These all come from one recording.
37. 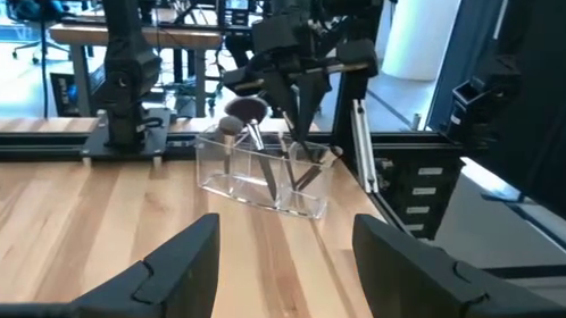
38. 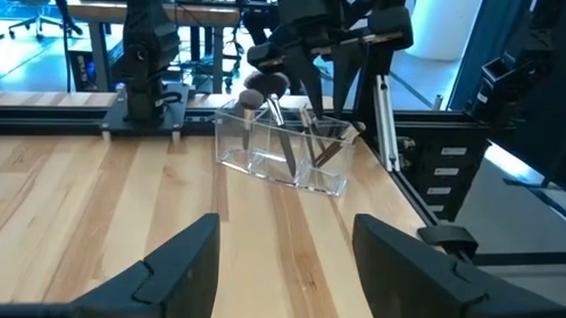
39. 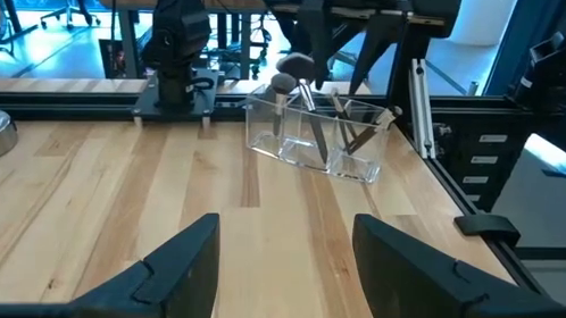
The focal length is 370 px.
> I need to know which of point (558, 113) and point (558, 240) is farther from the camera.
point (558, 240)
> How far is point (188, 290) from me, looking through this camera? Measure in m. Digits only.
0.07
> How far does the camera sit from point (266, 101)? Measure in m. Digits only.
0.50
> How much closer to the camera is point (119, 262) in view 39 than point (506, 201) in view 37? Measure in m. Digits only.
1.96
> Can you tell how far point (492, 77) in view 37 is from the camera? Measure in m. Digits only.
0.63
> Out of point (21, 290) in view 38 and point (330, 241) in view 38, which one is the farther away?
point (330, 241) in view 38
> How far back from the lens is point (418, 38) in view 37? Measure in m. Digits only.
3.48
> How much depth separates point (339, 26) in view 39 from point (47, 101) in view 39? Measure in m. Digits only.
0.20
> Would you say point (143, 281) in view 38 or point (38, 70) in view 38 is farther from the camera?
point (38, 70) in view 38
